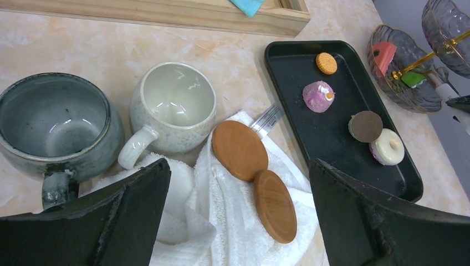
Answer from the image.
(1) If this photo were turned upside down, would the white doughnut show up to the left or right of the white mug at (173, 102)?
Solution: left
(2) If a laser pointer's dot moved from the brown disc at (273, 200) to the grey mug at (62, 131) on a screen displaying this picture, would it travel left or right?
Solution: left
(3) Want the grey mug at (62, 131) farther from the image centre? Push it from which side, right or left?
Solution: right
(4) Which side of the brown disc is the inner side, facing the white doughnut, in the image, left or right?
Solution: right
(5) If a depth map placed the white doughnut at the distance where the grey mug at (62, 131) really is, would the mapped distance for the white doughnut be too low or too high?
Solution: too low
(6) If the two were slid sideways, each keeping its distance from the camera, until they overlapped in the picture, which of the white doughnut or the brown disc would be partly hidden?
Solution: the white doughnut
